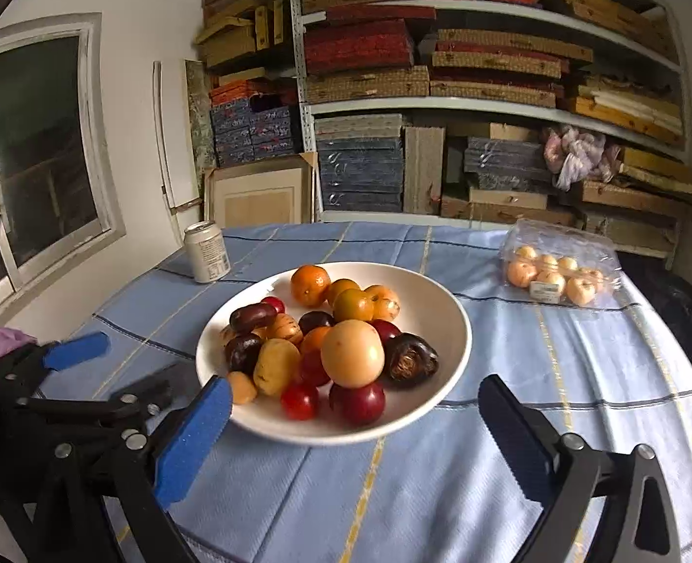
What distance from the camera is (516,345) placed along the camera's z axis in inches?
10.62

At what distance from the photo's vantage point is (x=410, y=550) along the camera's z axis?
0.12m

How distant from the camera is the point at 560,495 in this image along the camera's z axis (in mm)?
42

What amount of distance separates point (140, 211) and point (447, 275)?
1.41 meters

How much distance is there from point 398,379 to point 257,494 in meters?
0.14

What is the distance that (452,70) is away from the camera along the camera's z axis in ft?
3.12

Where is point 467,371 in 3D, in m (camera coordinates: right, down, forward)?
(0.110, 0.081, 0.250)

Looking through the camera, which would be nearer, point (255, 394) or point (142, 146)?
point (255, 394)

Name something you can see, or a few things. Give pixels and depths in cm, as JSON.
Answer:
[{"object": "large tan pear", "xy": [353, 353], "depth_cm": 18.5}, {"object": "white bowl", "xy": [457, 325], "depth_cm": 26.3}, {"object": "small tan fruit", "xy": [242, 387], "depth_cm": 21.4}, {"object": "drink can", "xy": [207, 252], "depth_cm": 42.9}]

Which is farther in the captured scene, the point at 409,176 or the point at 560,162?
the point at 409,176

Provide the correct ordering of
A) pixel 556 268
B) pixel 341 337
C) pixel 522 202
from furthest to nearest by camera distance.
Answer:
pixel 522 202, pixel 556 268, pixel 341 337

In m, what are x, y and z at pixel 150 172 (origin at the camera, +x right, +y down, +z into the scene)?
(-0.957, -0.542, 1.183)

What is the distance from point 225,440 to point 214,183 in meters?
1.50

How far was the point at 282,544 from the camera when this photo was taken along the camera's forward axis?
0.435 feet

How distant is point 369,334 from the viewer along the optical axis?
0.634 ft

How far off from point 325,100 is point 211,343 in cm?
122.3

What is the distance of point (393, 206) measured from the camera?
1332mm

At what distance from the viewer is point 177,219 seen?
1387 millimetres
